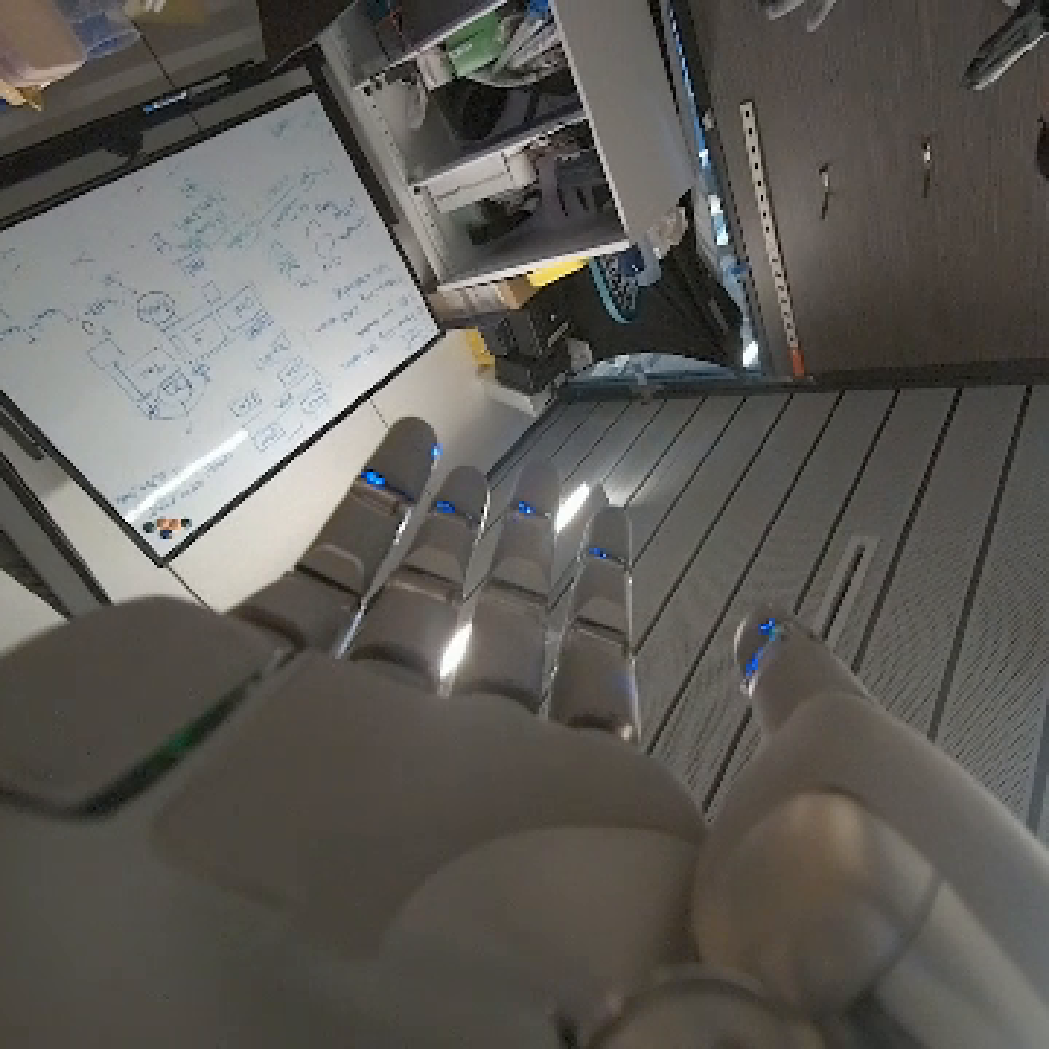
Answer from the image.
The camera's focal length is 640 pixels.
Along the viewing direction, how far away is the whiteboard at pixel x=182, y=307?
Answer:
Approx. 170.7 centimetres.
